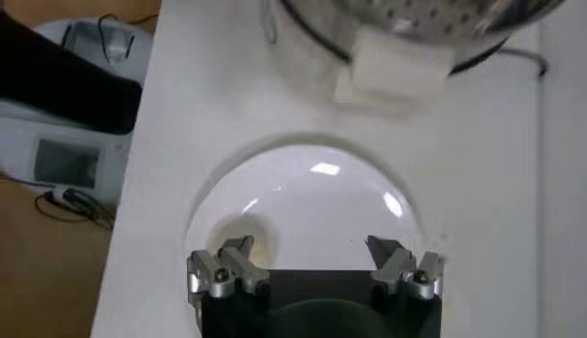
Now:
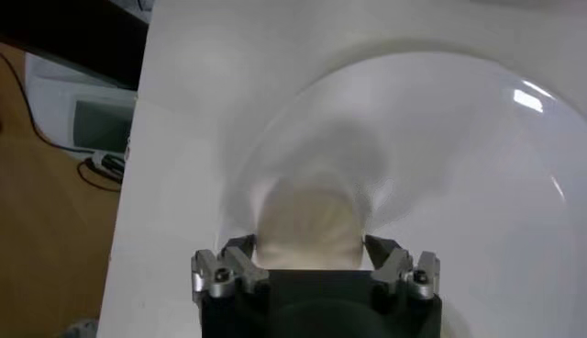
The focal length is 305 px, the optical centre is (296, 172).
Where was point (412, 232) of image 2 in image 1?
[307, 248]
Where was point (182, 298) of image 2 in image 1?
[156, 298]
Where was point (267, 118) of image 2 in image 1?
[216, 176]
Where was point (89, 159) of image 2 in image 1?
[49, 192]
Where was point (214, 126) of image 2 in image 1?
[180, 182]
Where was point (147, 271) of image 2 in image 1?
[131, 281]
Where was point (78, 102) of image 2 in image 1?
[42, 140]
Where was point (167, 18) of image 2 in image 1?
[149, 110]
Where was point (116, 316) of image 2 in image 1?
[108, 313]
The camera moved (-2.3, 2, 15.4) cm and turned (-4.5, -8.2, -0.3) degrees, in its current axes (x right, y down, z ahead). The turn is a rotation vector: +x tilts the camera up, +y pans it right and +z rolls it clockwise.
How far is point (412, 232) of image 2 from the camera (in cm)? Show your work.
In image 1: (307, 248)
Lens distortion: small
Corrected for the turn = (307, 248) rotated by (4.5, 8.2, 0.3) degrees = (350, 224)
Disparity in x = 350 − 412 = -62 px
Pixels from centre = 350 − 296 = 54 px
Depth = (focal length × move right − pixels from centre × move ahead) / disparity = (305 × (-2.3) − 54 × 15.4) / (-62) = (-701.5 − 831.6) / (-62) = -1533.1 / (-62) = 24.7 cm
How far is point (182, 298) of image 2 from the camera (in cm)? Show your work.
In image 1: (156, 298)
Lens distortion: small
Corrected for the turn = (156, 298) rotated by (4.5, 8.2, 0.3) degrees = (208, 265)
Disparity in y = 265 − 298 = -33 px
Pixels from centre = 265 − 172 = 93 px
Depth = (focal length × move down − pixels from centre × move ahead) / disparity = (305 × 2 − 93 × 15.4) / (-33) = (610 − 1432.2) / (-33) = -822.2 / (-33) = 24.9 cm
